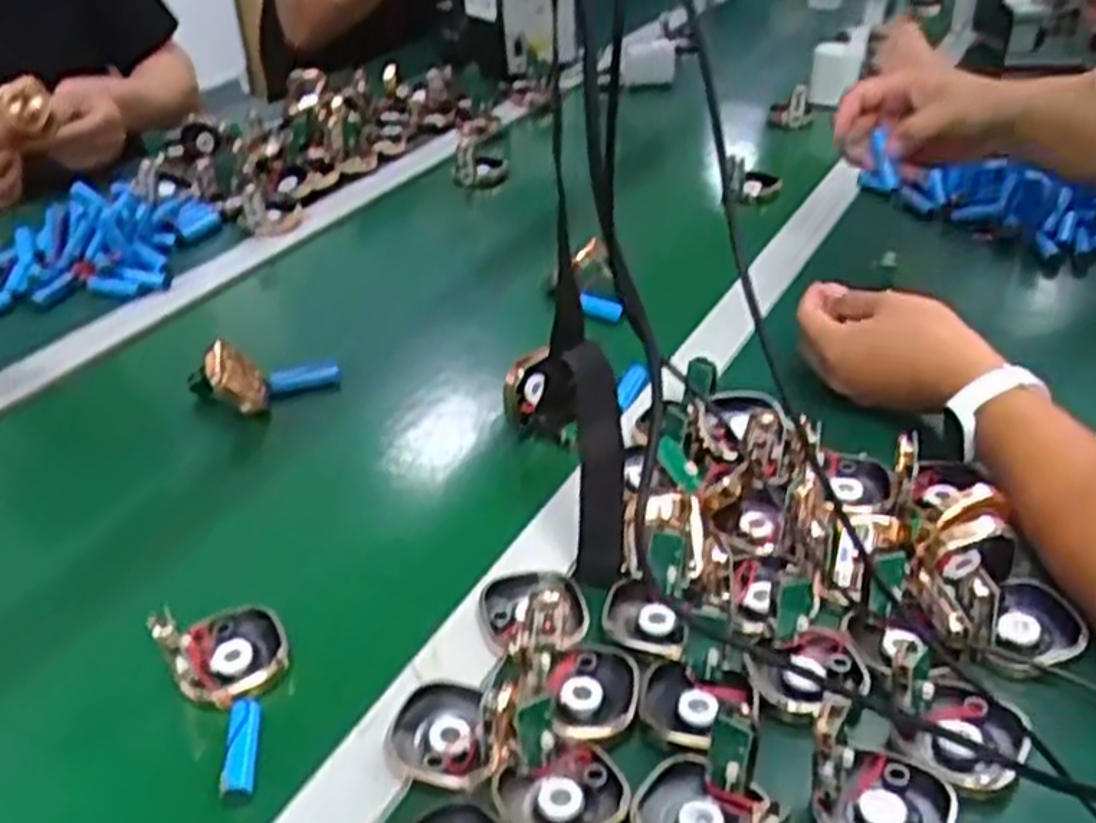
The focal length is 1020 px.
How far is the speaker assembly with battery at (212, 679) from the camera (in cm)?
48.8
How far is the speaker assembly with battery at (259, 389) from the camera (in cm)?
72.7
